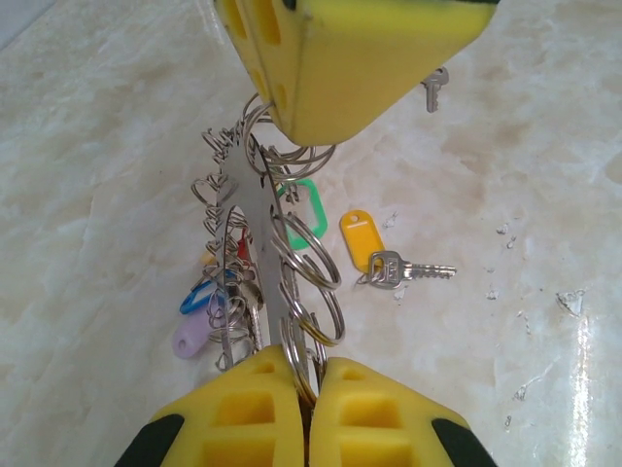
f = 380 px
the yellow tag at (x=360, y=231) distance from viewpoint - 25.9 centimeters.
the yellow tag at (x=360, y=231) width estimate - 2.2 centimeters.
